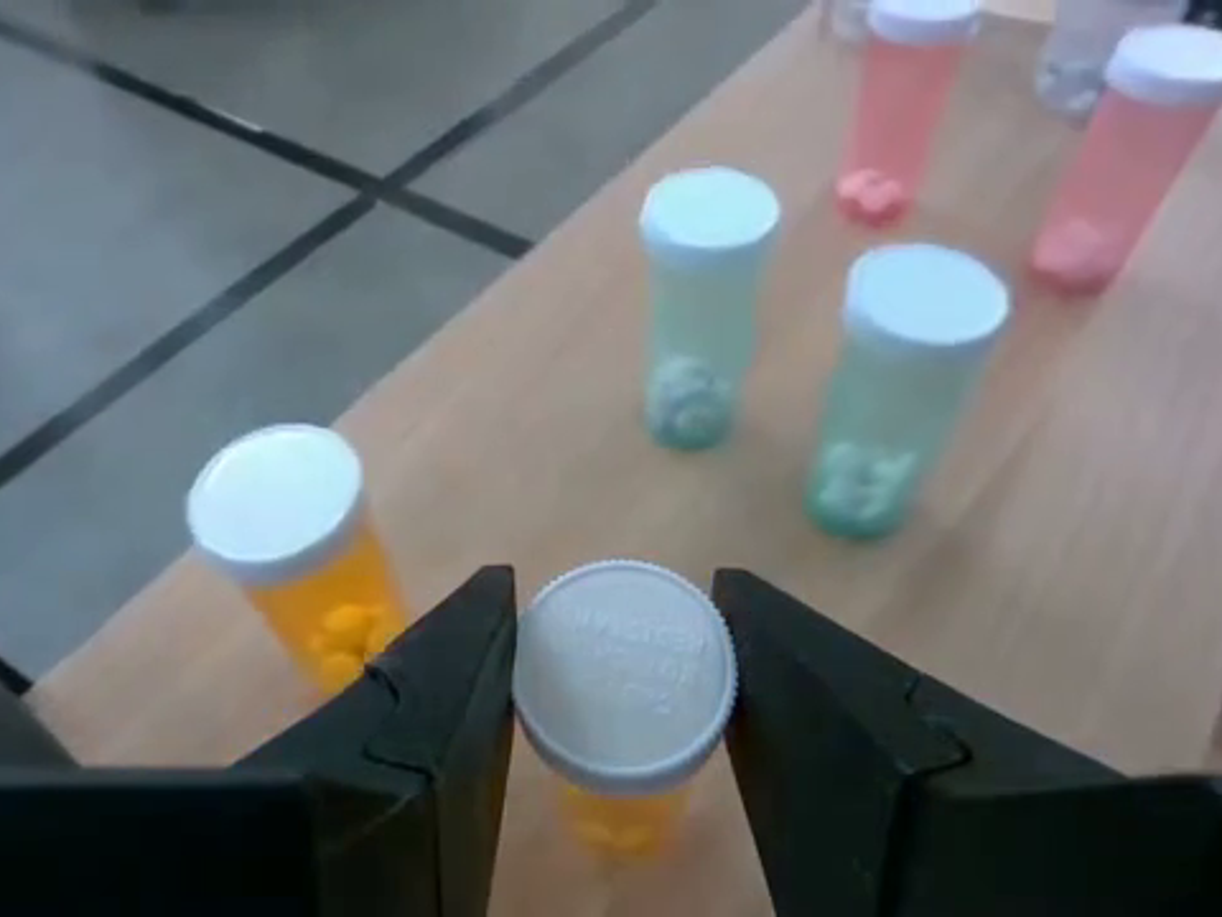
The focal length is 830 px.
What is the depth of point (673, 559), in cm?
17.4
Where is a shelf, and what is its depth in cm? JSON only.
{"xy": [1159, 510], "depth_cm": 17.3}
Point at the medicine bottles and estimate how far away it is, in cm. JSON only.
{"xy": [905, 383], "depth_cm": 14.3}
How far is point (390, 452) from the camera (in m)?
0.20
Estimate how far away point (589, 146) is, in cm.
202.4
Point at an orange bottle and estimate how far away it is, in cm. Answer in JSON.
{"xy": [619, 694], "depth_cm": 9.2}
